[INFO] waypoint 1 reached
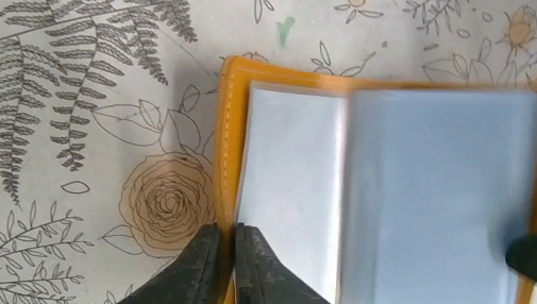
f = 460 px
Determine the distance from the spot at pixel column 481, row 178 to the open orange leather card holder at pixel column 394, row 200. About 3.2 cm.
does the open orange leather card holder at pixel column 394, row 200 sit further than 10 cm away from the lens Yes.
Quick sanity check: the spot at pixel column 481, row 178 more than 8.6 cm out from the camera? Yes.
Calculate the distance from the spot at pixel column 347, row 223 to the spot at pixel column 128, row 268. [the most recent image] About 8.5 cm.
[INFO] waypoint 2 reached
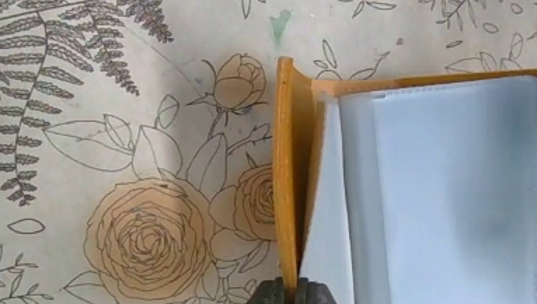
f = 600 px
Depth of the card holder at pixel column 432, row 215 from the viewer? About 19.4 cm.
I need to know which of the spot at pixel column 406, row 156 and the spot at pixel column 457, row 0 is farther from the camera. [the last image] The spot at pixel column 457, row 0.
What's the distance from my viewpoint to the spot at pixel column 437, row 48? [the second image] About 22.6 cm.
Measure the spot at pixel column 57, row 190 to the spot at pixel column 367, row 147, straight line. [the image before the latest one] About 11.3 cm.
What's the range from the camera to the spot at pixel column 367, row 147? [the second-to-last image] About 17.2 cm.
